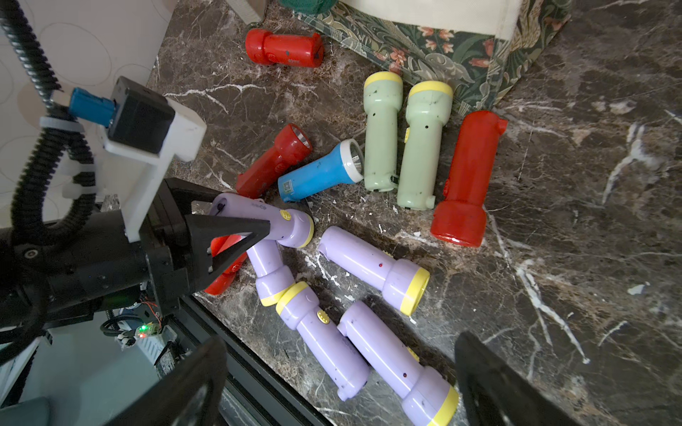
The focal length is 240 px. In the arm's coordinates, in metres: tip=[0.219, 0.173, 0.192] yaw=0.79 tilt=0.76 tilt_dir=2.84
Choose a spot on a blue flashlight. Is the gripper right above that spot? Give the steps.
Blue flashlight: pixel (337, 169)
Going straight down, the gripper lands at: (401, 299)
Gap right in the image ~ -0.066 m
Gap up in the image ~ 0.128 m
Image right, in the arm's axes = (cos(yaw), sin(yaw)) = (cos(0.79), sin(0.79)) = (0.704, 0.710)
Image up, in the arm's axes = (-sin(yaw), cos(yaw)) = (-0.710, 0.704)
Move = gap right * image right + gap up * image up = -0.066 * (0.704, 0.710) + 0.128 * (-0.710, 0.704) = (-0.137, 0.043) m
New position = tip + move = (0.219, 0.173) + (-0.137, 0.043) = (0.082, 0.216) m
Length of the move = sqrt((-0.137)**2 + 0.043**2) = 0.144 m
Lined up (within 0.02 m)? 0.144 >= 0.02, so no
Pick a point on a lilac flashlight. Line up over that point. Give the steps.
Lilac flashlight: pixel (399, 277)
Going straight down, the gripper lands at: (401, 299)
Gap right in the image ~ -0.002 m
Gap up in the image ~ 0.019 m
Image right, in the arm's axes = (cos(yaw), sin(yaw)) = (cos(0.79), sin(0.79)) = (0.704, 0.710)
Image up, in the arm's axes = (-sin(yaw), cos(yaw)) = (-0.710, 0.704)
Move = gap right * image right + gap up * image up = -0.002 * (0.704, 0.710) + 0.019 * (-0.710, 0.704) = (-0.015, 0.012) m
New position = tip + move = (0.219, 0.173) + (-0.015, 0.012) = (0.204, 0.185) m
Length of the move = sqrt((-0.015)**2 + 0.012**2) = 0.019 m
Lined up already (within 0.02 m)? 0.019 < 0.02, so yes
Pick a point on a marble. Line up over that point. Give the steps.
Marble: pixel (567, 293)
Going straight down, the gripper lands at: (401, 299)
Gap right in the image ~ 0.136 m
Gap up in the image ~ 0.008 m
Image right, in the arm's axes = (cos(yaw), sin(yaw)) = (cos(0.79), sin(0.79)) = (0.704, 0.710)
Image up, in the arm's axes = (-sin(yaw), cos(yaw)) = (-0.710, 0.704)
Move = gap right * image right + gap up * image up = 0.136 * (0.704, 0.710) + 0.008 * (-0.710, 0.704) = (0.090, 0.102) m
New position = tip + move = (0.219, 0.173) + (0.090, 0.102) = (0.309, 0.275) m
Length of the move = sqrt(0.090**2 + 0.102**2) = 0.136 m
Lined up already (within 0.02 m)? 0.136 >= 0.02, so no
